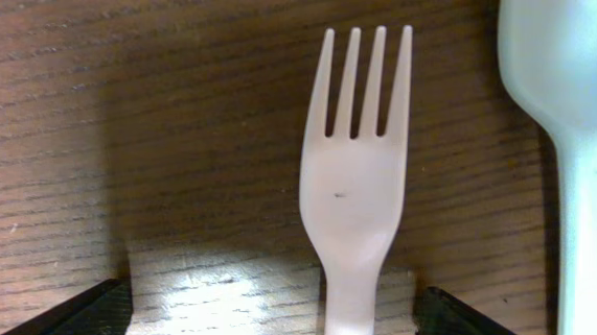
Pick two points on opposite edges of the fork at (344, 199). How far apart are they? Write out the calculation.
Actual span ≈ 2.7 cm
Edge pixels: (300, 196), (403, 203)
Span in the image = √((403 − 300)² + (203 − 196)²) = 103 px
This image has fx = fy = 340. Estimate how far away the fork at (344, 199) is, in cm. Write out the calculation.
Depth = focal length × actual span ÷ span in the image = 340 × 2.7 ÷ 103 = 8.9 cm
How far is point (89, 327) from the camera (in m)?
0.076
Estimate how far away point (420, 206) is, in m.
0.089
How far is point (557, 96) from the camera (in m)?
0.077
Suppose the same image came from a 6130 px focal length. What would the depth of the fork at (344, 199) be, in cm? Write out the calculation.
Depth = focal length × actual span ÷ span in the image = 6130 × 2.7 ÷ 103 = 160.7 cm
